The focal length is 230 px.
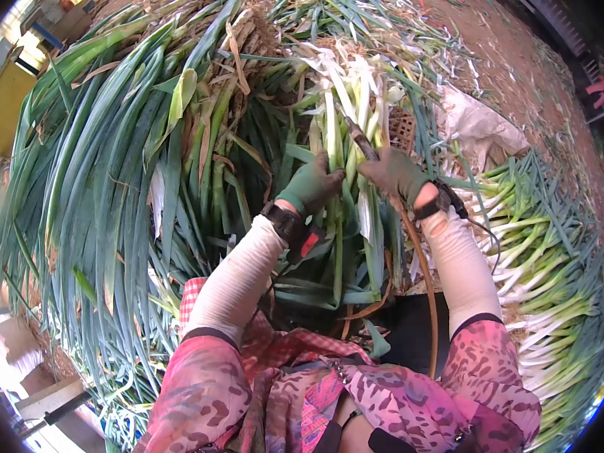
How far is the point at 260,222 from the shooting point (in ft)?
1.007

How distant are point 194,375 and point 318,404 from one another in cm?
12.4

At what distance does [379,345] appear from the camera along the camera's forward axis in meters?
0.361

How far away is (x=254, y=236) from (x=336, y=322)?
335mm

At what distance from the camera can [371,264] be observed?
1.266ft

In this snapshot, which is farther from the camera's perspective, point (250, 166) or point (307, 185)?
point (250, 166)

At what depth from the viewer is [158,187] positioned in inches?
14.18

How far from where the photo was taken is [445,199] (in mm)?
286

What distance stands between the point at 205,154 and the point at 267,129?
194 millimetres

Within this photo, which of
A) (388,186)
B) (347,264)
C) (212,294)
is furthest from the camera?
(347,264)

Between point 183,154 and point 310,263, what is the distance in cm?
35.2

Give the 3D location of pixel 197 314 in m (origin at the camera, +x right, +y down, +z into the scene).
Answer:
(-0.134, 0.116, 0.263)

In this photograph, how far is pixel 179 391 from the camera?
15.1 cm

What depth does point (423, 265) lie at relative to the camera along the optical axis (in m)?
0.334

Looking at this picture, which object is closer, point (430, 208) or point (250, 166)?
point (430, 208)

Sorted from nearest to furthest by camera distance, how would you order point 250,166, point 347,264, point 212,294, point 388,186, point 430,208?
point 212,294, point 430,208, point 388,186, point 347,264, point 250,166

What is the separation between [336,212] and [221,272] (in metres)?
0.212

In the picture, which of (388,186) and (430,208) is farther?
(388,186)

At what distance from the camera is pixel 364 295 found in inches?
15.53

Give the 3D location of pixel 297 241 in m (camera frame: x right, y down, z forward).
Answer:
(-0.007, 0.022, 0.336)

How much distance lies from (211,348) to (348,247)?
1.084 ft

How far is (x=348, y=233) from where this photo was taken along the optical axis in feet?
1.442

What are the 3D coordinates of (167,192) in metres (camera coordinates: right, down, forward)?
(-0.242, -0.059, 0.363)
